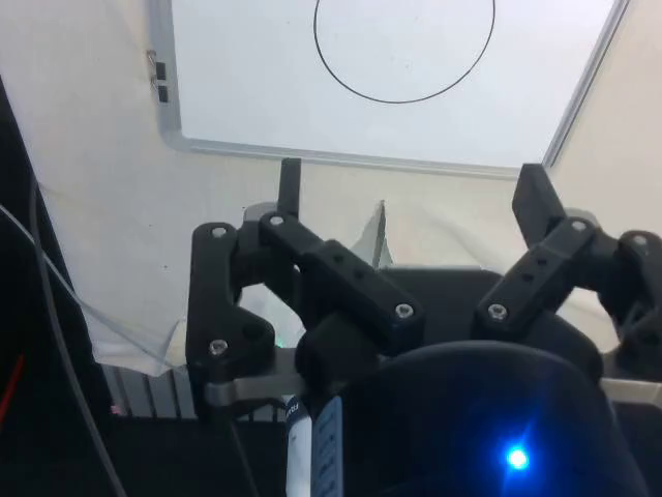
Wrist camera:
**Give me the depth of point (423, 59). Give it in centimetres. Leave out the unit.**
55.7

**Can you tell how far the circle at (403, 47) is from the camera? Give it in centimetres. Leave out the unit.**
54.8

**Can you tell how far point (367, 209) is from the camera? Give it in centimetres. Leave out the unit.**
69.7

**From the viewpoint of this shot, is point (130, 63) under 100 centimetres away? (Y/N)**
Y.

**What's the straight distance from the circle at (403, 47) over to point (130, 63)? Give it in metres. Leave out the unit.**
0.245

